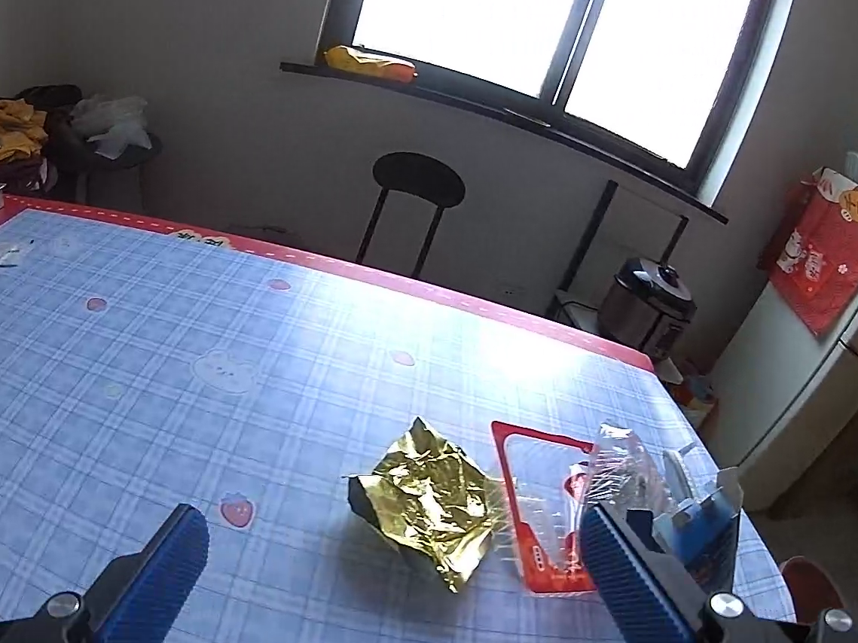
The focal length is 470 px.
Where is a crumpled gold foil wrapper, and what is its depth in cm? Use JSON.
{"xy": [425, 501], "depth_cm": 36.0}
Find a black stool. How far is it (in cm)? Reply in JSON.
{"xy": [418, 184], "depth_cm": 112.8}
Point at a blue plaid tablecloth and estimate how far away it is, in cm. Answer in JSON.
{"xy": [132, 410], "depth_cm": 35.8}
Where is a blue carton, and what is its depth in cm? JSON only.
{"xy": [704, 531], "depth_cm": 25.8}
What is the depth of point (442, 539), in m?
0.33
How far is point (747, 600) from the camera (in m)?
0.33
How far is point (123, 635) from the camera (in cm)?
6.4
